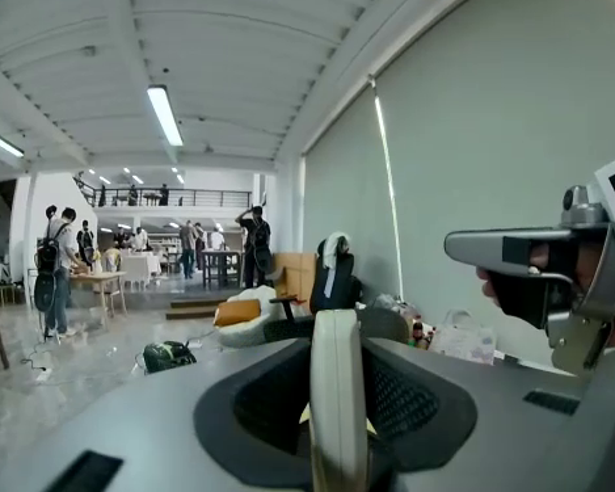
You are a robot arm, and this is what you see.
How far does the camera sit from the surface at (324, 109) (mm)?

2476 mm.

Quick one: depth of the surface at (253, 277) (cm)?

446.9 cm.

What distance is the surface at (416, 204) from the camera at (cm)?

137.1 cm.

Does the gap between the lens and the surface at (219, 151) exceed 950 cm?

No.

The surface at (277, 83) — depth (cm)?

223.6 cm.

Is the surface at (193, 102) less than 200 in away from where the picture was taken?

Yes.

